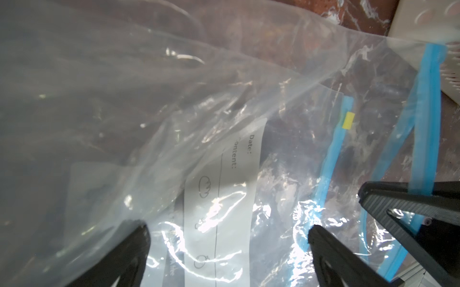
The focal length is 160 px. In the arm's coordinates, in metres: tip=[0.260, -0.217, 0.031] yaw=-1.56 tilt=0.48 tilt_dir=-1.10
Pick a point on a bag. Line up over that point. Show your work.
Bag: pixel (211, 120)
Going straight down, the gripper lands at: (216, 211)
Error right in the picture ≈ -0.002 m
Error up in the picture ≈ 0.060 m
Picture right, in the arm's axes = (cos(yaw), sin(yaw)) = (cos(-1.56), sin(-1.56)) = (0.011, -1.000)
Picture up, in the arm's axes = (-sin(yaw), cos(yaw)) = (1.000, 0.011)
Move = error right * picture right + error up * picture up = -0.002 * (0.011, -1.000) + 0.060 * (1.000, 0.011) = (0.060, 0.003) m
Target = tip + move = (0.260, -0.217) + (0.060, 0.003) = (0.320, -0.214) m
Distance to move = sqrt(0.060^2 + 0.003^2) = 0.060 m
Lined up to begin with (within 0.02 m)? 0.060 >= 0.02, so no
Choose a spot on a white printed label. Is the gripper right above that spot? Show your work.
White printed label: pixel (219, 194)
Going straight down, the gripper lands at: (216, 211)
Error right in the picture ≈ 0.002 m
Error up in the picture ≈ 0.012 m
Picture right, in the arm's axes = (cos(yaw), sin(yaw)) = (cos(-1.56), sin(-1.56)) = (0.011, -1.000)
Picture up, in the arm's axes = (-sin(yaw), cos(yaw)) = (1.000, 0.011)
Move = error right * picture right + error up * picture up = 0.002 * (0.011, -1.000) + 0.012 * (1.000, 0.011) = (0.012, -0.002) m
Target = tip + move = (0.260, -0.217) + (0.012, -0.002) = (0.272, -0.219) m
Distance to move = sqrt(0.012^2 + (-0.002)^2) = 0.012 m
Lined up (within 0.02 m)? 0.012 < 0.02, so yes
